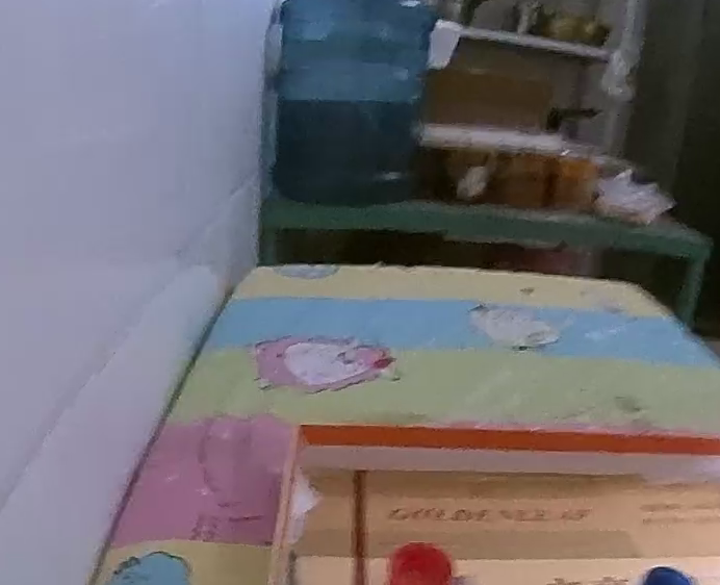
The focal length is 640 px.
Along the camera's viewing axis, the point at 91,401 is 320 mm out.
The depth offset of the point at 302,140 relative to the point at 57,20 is 834 mm.
The real-world distance between the point at 91,401 and the point at 57,20 is approximately 195 mm.
Depth-wise, of the point at 328,318 and the point at 404,554, the nearer is the point at 404,554.
